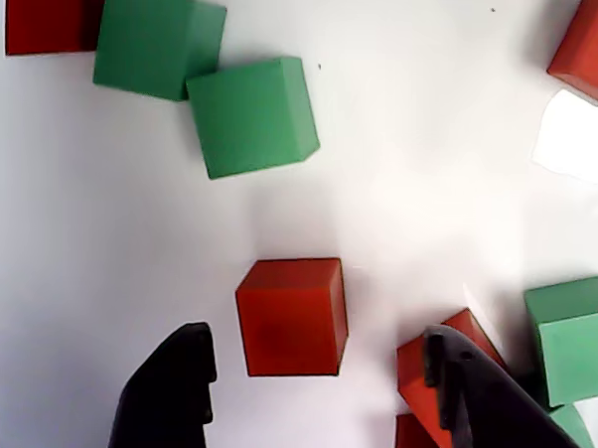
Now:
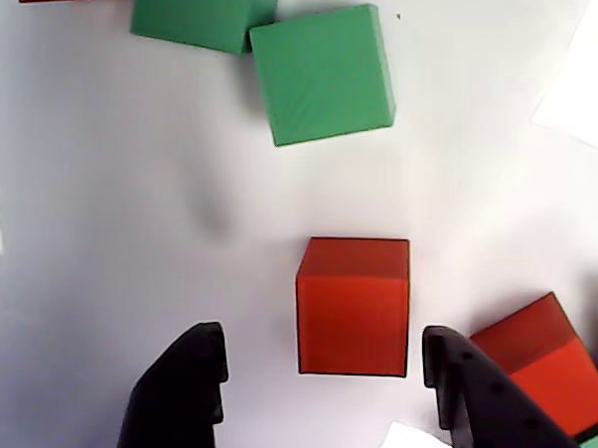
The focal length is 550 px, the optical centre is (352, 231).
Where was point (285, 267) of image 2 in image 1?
[236, 282]
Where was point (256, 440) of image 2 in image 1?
[217, 435]
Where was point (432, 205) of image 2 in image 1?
[356, 230]
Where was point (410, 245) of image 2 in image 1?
[341, 263]
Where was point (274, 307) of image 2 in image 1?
[228, 316]
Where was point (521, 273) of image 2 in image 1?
[438, 290]
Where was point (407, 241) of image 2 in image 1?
[338, 260]
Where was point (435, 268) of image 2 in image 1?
[361, 285]
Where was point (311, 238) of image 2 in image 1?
[256, 261]
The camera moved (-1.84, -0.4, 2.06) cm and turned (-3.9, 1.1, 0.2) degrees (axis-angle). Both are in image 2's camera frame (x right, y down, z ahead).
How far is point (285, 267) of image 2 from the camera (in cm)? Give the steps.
In image 1: (236, 282)
Lens distortion: small
Without the rotation = (236, 282) rotated by (3.9, -1.1, -0.2) degrees = (226, 245)
Shift in x = 226 - 285 = -59 px
Pixels from centre = 226 - 352 = -126 px
Depth = (focal length * move right - pixels from centre * move ahead) / shift = (550 * (-1.84) - (-126) * 2.06) / (-59) = (-1012 - (-259.56)) / (-59) = -752.44 / (-59) = 12.8 cm
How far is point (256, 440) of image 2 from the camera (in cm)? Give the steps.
In image 1: (217, 435)
Lens distortion: too large to triangulate
Estimated depth ~ 13.6 cm
